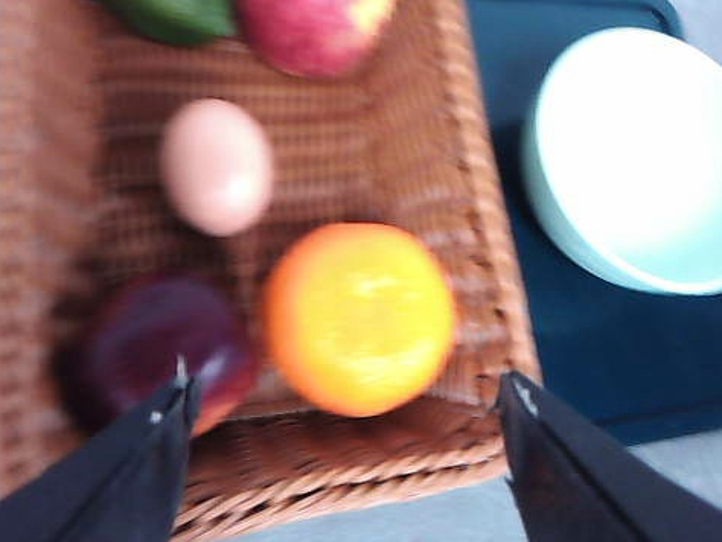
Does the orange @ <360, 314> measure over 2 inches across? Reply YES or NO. YES.
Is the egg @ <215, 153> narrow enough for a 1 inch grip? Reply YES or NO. NO.
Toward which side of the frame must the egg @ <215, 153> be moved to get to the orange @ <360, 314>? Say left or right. Right.
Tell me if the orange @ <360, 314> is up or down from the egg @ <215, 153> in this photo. Down.
